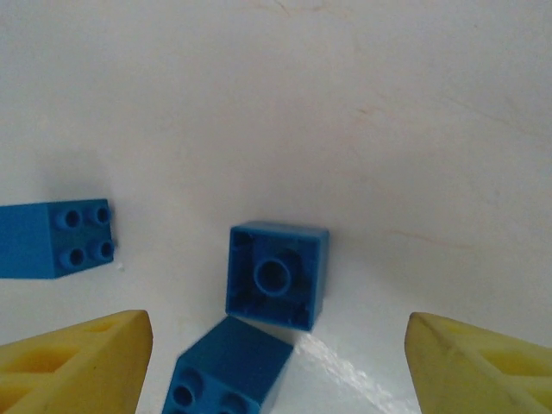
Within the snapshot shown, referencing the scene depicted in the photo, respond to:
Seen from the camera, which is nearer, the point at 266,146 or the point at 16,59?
the point at 266,146

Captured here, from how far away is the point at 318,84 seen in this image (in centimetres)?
12.7

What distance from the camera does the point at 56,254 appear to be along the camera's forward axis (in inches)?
5.36

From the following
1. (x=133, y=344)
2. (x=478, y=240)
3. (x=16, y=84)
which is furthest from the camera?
(x=16, y=84)

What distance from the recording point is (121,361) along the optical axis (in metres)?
0.078

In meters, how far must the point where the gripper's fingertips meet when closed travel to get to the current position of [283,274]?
0.026

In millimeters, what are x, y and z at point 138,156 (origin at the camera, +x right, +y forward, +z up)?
(-62, 155, 23)

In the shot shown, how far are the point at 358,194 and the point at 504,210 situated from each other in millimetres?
48

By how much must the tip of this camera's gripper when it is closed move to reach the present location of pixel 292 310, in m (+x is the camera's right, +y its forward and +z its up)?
(0.005, 0.021, -0.001)

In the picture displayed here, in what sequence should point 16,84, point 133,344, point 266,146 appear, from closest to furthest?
point 133,344 < point 266,146 < point 16,84

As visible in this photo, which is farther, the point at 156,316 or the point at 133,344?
the point at 156,316

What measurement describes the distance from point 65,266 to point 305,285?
99mm

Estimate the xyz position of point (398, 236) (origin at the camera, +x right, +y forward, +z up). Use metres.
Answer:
(0.045, 0.122, -0.011)

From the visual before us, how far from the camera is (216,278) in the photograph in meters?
0.147

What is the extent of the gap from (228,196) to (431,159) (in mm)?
78

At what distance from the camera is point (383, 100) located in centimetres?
12.0

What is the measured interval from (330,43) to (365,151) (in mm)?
42

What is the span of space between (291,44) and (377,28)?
0.104 feet

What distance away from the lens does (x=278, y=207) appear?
0.135 meters

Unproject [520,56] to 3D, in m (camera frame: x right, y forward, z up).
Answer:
(0.078, 0.106, 0.048)

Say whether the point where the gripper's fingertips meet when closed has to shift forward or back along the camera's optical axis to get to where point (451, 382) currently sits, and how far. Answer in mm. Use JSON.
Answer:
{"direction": "back", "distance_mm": 23}

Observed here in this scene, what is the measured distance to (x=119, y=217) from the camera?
0.528ft

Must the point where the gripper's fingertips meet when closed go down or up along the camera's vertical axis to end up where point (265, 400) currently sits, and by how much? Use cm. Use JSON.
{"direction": "down", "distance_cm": 2.7}

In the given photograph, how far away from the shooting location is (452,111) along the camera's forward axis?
11.3 centimetres

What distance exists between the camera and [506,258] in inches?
4.37

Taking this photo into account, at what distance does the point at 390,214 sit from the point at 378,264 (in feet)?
0.062

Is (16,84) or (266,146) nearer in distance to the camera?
(266,146)
